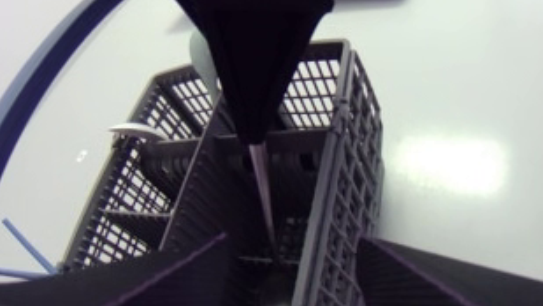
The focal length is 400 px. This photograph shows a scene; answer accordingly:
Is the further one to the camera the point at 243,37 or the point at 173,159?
the point at 173,159

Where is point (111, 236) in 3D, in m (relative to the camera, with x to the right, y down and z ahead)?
(-0.103, 0.054, 0.238)

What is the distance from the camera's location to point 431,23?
14.60 inches

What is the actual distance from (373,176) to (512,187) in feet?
0.342

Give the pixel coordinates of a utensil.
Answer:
(260,196)

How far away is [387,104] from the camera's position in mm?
333

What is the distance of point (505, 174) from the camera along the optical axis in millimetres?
249

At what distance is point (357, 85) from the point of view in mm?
217

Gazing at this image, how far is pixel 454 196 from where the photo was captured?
258 millimetres

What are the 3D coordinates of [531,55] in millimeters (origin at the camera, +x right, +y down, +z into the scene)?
(233, -88, 296)

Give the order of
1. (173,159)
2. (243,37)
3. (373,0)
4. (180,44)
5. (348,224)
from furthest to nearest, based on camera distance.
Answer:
(180,44) → (373,0) → (173,159) → (348,224) → (243,37)

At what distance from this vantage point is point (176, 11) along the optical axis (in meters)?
0.639

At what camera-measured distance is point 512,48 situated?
31.0 centimetres

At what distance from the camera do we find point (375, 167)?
249mm

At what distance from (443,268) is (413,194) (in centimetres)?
21.7

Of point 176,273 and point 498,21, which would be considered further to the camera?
point 498,21

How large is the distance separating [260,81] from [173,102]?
15.1 centimetres

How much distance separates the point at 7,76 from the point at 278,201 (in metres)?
0.645
